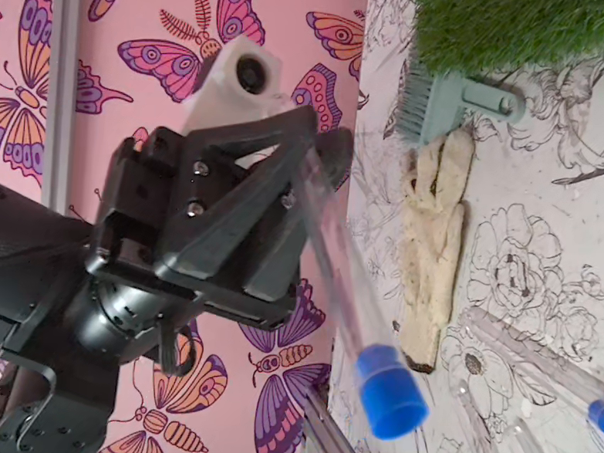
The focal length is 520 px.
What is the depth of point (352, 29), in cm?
80.6
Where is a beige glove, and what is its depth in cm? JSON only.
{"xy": [444, 159], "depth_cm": 46.7}
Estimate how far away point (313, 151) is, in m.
0.204
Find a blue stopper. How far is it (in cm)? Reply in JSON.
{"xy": [393, 400], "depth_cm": 12.8}
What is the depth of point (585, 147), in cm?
33.2
